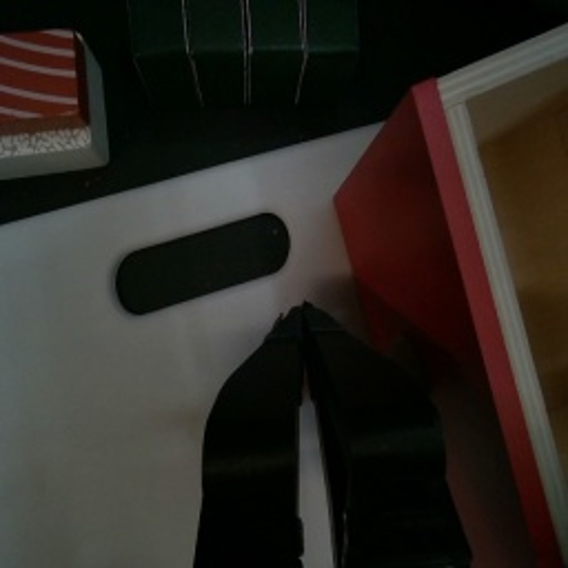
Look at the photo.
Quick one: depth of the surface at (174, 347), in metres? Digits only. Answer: 0.159
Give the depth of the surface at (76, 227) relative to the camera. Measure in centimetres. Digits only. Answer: 15.8
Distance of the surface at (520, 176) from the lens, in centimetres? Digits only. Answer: 16.6
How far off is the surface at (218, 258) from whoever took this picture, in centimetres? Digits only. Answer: 16.2
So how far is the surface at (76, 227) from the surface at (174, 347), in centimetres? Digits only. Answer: 6.1
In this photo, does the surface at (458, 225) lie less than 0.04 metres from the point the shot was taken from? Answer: no
